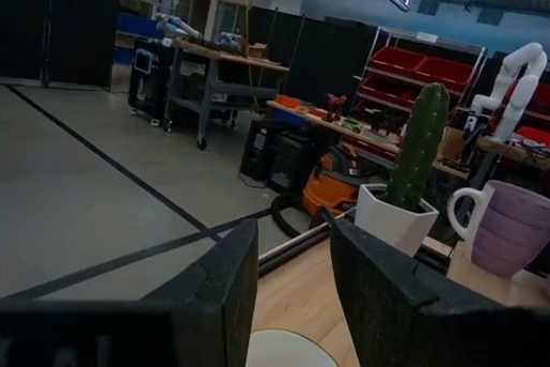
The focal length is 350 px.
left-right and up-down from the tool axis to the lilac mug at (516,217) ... Right: 282 millimetres / down: 127 millimetres.
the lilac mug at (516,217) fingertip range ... 410 millimetres.
